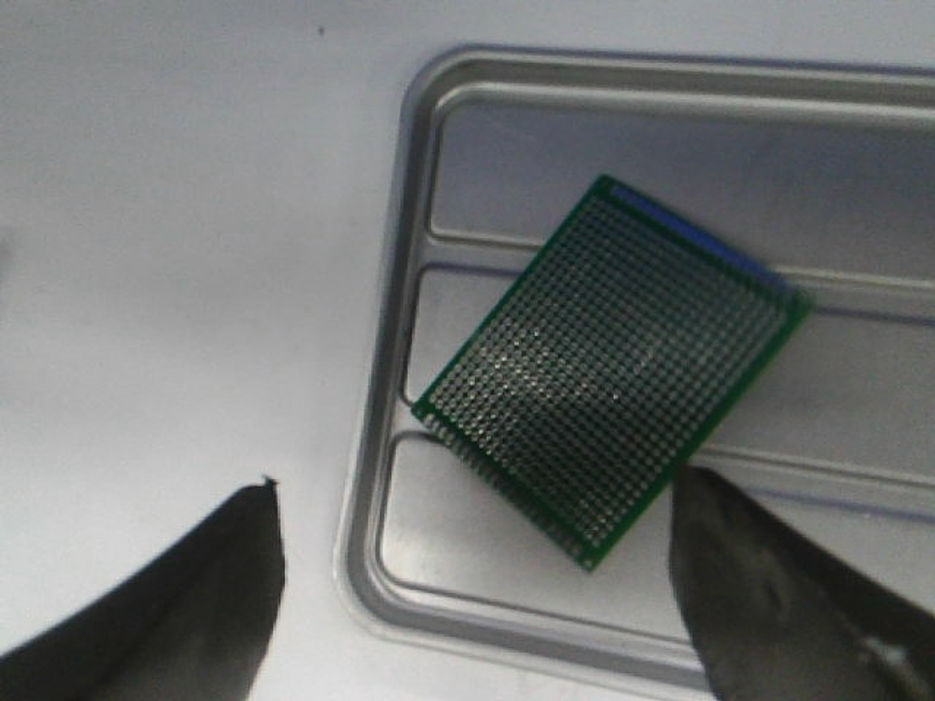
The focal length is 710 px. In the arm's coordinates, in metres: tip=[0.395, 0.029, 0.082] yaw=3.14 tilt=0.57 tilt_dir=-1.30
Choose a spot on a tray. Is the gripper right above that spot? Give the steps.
Tray: at (804, 164)
Where the gripper would land: (518, 508)
Error right in the picture ~ 0.073 m
Error up in the picture ~ 0.079 m
Picture right, in the arm's axes = (cos(yaw), sin(yaw)) = (cos(3.14), sin(3.14)) = (-1.000, 0.002)
Picture up, in the arm's axes = (-sin(yaw), cos(yaw)) = (-0.002, -1.000)
Move = error right * picture right + error up * picture up = 0.073 * (-1.000, 0.002) + 0.079 * (-0.002, -1.000) = (-0.073, -0.079) m
Target = tip + move = (0.395, 0.029) + (-0.073, -0.079) = (0.322, -0.050) m
Length of the move = sqrt((-0.073)**2 + (-0.079)**2) = 0.108 m
Lined up (within 0.02 m)? 0.108 >= 0.02, so no
